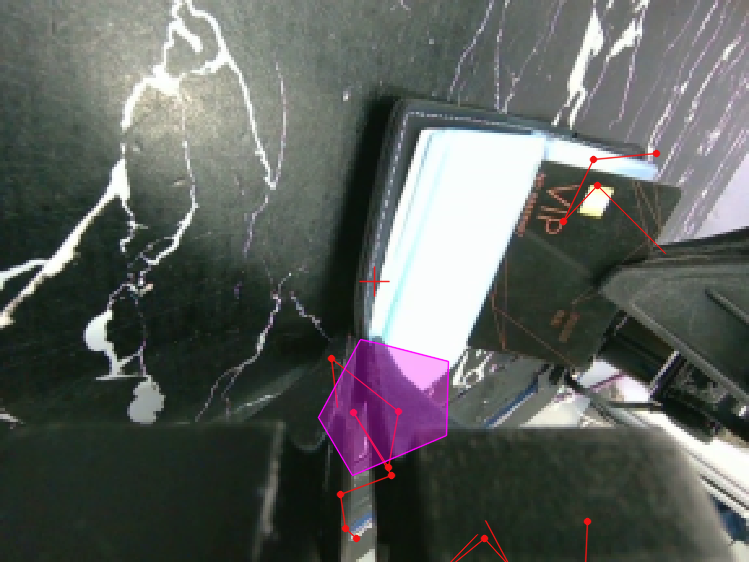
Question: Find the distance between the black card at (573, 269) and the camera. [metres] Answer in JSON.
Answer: {"result_m": 0.177}

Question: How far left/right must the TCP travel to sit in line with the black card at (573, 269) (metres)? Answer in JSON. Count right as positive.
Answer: {"right_m": 0.082}

